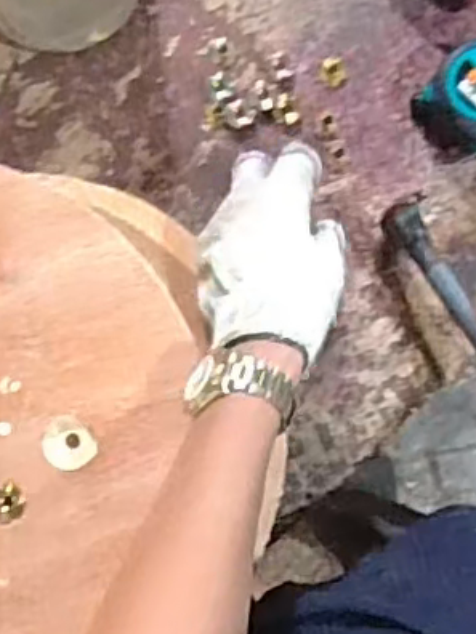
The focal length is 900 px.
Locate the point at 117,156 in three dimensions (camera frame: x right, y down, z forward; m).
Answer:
(-0.084, -0.111, 0.634)

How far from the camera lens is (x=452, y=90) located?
23.16 inches

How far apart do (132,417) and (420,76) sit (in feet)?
1.039

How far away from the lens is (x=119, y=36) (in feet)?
2.088

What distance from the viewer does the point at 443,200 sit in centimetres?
62.2

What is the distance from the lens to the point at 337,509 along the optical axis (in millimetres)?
794

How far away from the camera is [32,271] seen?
495 mm

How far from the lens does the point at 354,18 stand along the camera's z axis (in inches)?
25.08

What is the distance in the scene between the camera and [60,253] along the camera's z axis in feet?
1.621

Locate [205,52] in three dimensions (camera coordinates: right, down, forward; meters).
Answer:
(-0.023, -0.181, 0.636)

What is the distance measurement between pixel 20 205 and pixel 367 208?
0.242 m

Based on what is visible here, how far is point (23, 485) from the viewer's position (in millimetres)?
483

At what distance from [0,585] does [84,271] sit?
0.582ft

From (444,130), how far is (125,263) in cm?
25.8

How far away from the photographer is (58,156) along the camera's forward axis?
2.085ft

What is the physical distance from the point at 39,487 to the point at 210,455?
11.6 centimetres

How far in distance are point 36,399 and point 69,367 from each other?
0.084 ft

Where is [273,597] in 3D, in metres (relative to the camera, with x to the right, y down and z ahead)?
(0.021, 0.171, 0.538)
